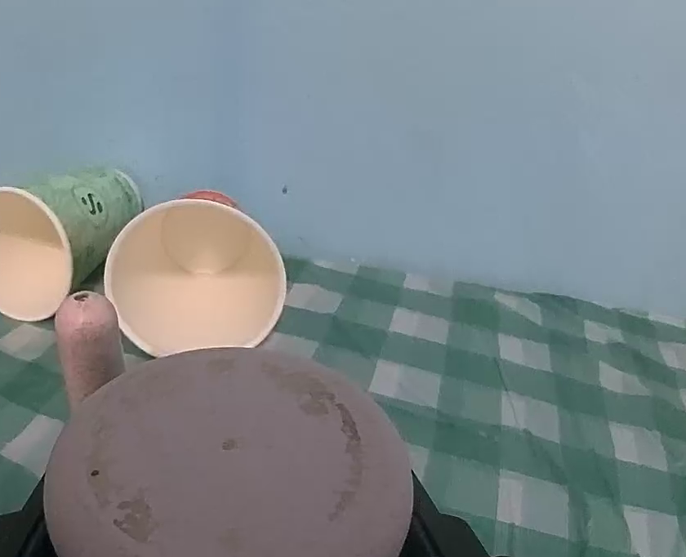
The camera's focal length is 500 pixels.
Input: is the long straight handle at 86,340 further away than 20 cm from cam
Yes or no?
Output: No
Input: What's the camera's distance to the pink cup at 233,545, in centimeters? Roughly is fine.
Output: 6 cm from the camera.
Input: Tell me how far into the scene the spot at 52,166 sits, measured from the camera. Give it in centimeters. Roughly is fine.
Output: That's 38 cm.
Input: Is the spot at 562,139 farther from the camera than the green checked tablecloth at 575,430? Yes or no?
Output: Yes
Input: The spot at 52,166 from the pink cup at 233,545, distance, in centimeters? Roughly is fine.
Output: 42 cm or so.
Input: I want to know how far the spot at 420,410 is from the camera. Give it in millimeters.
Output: 241 mm, roughly.
